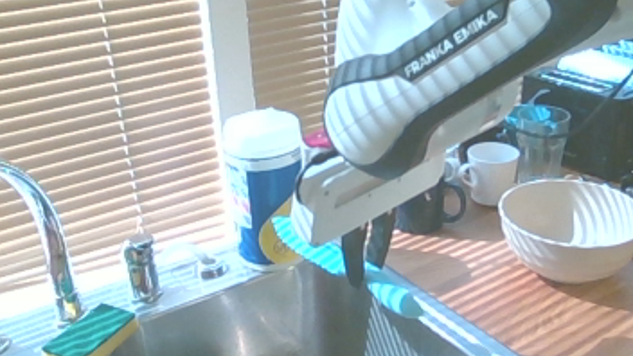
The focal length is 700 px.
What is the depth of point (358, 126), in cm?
53.4
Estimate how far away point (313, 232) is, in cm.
68.7
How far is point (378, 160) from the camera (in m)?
0.54
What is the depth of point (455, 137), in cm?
56.9
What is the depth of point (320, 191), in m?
0.67
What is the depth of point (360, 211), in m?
0.72
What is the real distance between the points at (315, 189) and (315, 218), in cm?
3.0
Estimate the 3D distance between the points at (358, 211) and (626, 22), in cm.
35.8
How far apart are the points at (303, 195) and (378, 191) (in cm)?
9.5
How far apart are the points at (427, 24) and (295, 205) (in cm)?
21.8
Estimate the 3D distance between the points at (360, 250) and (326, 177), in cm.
13.1
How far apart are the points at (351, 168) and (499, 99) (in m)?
0.17
